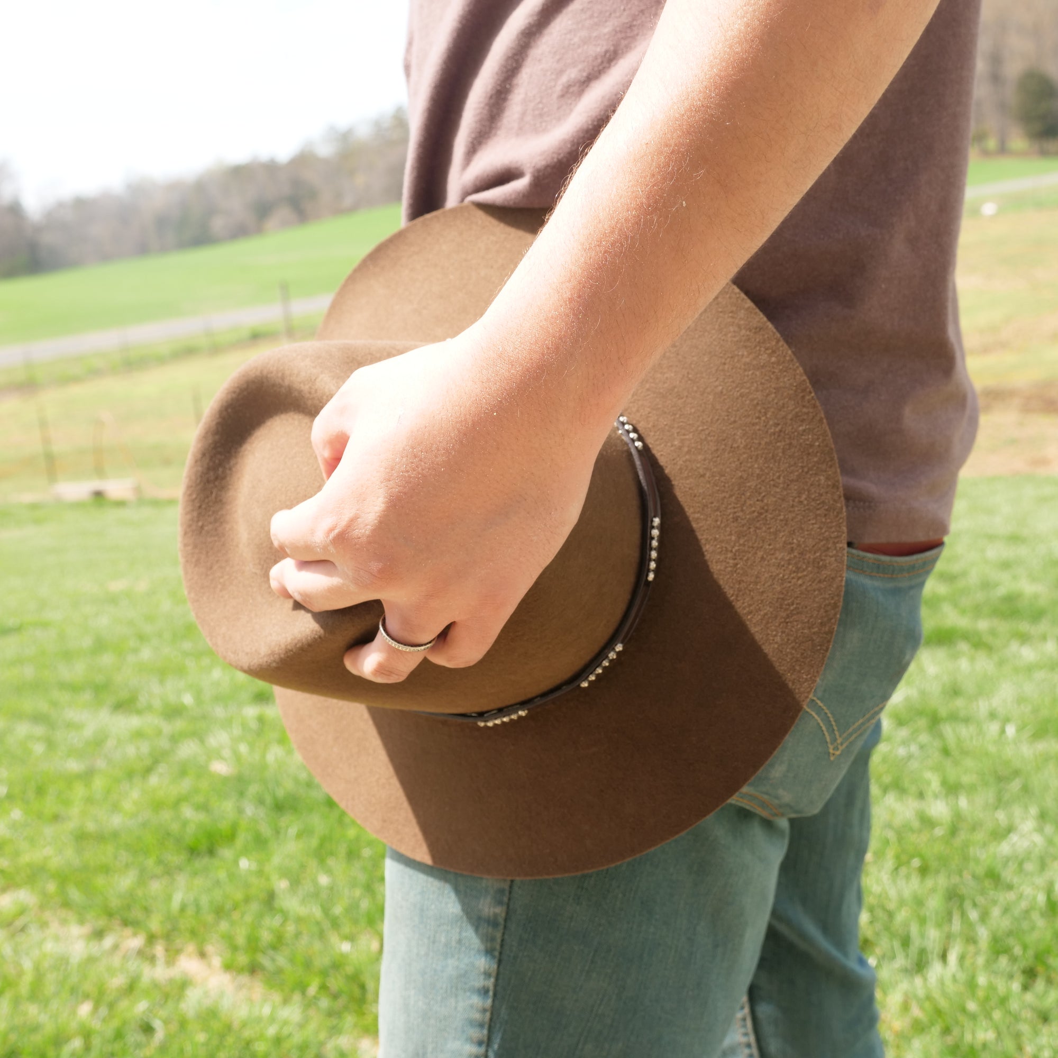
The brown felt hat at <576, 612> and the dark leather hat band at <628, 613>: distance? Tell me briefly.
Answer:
Roughly 4.2 cm.
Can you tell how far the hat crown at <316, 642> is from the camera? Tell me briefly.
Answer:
68.3 cm from the camera.
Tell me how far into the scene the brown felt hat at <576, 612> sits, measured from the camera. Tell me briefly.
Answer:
About 70.4 cm from the camera.
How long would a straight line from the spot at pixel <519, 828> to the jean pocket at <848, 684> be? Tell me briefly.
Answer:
18.3 cm or so.
